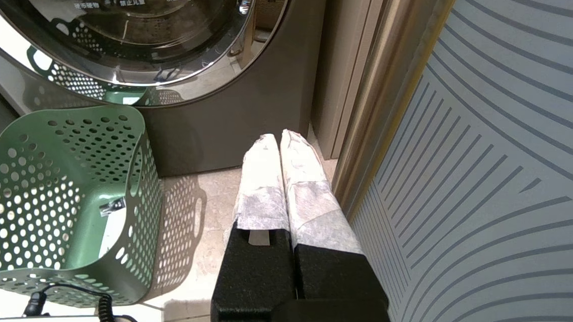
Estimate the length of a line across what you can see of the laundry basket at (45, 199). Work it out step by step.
Actual span: about 36.4 cm
Edges: (35, 290), (56, 109)
Apparent span = sqrt((56 - 35)^2 + (290 - 109)^2) = 182 px
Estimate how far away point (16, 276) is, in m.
0.50
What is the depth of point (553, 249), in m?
0.18
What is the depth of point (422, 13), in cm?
25.1
